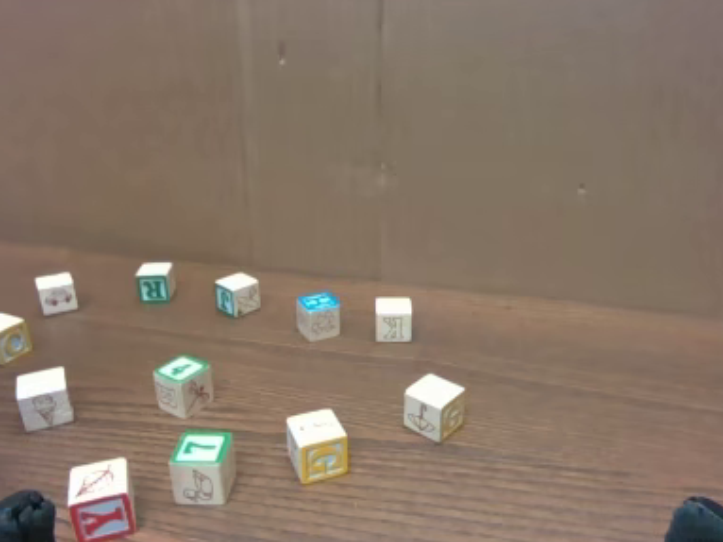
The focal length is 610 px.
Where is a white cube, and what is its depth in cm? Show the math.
Position in the image: (433, 406)
Edges: (407, 393), (462, 421)
Size in pixels = √((462 − 407)² + (421 − 393)²) = 62 px
Real size ≈ 4.2 cm
Depth = focal length × real size ÷ size in pixels = 610 × 4.2 ÷ 62 = 41.3 cm
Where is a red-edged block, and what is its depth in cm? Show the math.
Position in the image: (102, 520)
Edges: (93, 463), (108, 539)
Size in pixels = √((108 − 93)² + (539 − 463)²) = 77 px
Real size ≈ 4.1 cm
Depth = focal length × real size ÷ size in pixels = 610 × 4.1 ÷ 77 = 32.5 cm
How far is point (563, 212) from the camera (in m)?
0.57
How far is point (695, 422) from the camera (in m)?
0.42
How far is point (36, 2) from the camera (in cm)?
63.9
